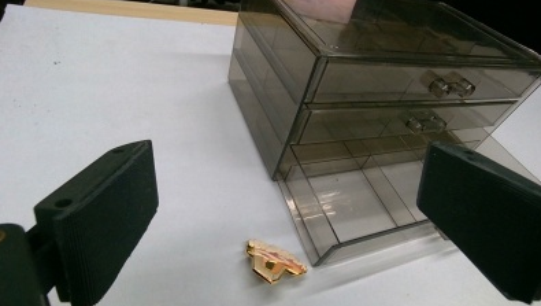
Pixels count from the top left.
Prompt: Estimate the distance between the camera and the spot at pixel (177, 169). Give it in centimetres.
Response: Around 21.2 centimeters.

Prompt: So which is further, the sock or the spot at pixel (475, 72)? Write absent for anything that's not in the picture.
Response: absent

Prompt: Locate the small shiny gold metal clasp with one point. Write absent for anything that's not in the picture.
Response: (275, 261)

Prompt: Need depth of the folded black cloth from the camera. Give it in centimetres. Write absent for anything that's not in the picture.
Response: absent

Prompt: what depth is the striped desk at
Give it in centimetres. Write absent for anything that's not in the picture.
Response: absent

